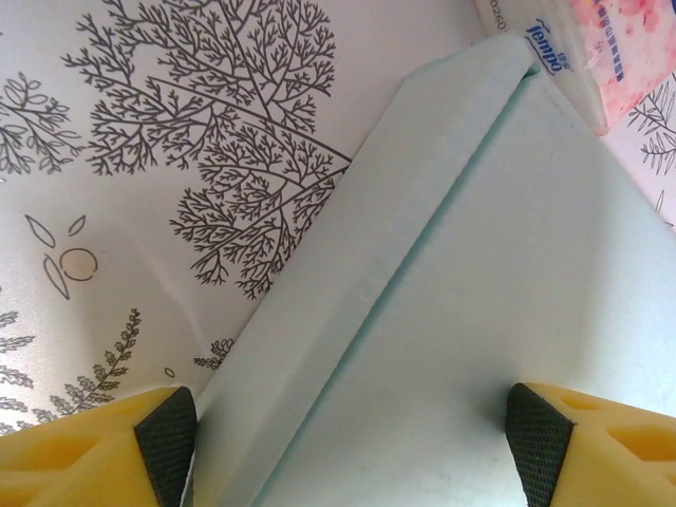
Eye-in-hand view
depth reading for the point at 377,166: 8.9cm
larger camera distance the point at 187,263 or the point at 524,107: The point at 187,263
depth reading for the point at 267,455: 7.1cm
camera-to-point at 100,472 distance: 6.0cm
depth of the point at 172,307: 9.9cm
the point at 305,59 range from camera: 9.5cm
estimated 3D distance, the point at 100,472 to the point at 187,263: 4.8cm
